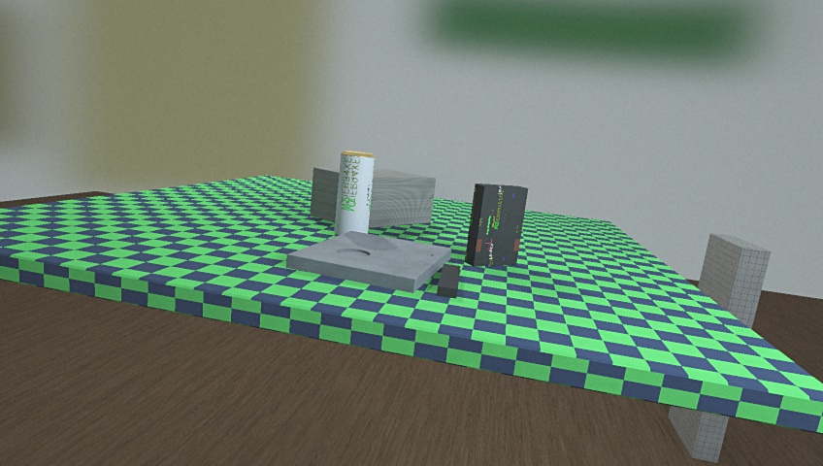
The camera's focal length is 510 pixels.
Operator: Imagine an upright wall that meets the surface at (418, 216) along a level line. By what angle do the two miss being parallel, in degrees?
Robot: 0 degrees
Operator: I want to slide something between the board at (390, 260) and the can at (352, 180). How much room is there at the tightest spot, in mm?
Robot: 6 millimetres
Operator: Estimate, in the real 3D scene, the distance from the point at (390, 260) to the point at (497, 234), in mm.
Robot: 176 millimetres
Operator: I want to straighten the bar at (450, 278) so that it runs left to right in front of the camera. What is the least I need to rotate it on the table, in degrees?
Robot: 83 degrees
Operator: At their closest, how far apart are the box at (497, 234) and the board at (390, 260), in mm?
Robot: 22 millimetres
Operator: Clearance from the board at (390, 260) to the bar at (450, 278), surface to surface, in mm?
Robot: 7 millimetres
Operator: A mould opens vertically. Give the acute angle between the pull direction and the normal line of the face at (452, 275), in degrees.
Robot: 0 degrees
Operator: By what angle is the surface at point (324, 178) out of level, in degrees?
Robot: 90 degrees
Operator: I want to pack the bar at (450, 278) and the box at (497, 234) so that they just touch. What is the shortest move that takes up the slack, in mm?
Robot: 53 millimetres
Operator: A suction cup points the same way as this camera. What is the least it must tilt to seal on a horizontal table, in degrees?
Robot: 79 degrees
